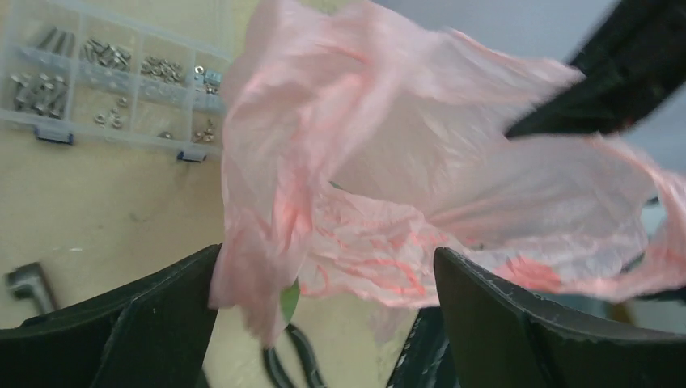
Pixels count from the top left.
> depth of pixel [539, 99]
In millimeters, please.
Depth: 255mm.
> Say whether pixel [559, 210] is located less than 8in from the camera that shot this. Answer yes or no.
No
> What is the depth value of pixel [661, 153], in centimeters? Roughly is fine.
I'd say 67cm.
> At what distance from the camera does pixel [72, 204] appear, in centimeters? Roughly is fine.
Estimated at 31cm.
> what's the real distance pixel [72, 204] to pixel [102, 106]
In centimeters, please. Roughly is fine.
Straight line: 11cm.
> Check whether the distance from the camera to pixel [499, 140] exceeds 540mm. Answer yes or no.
No
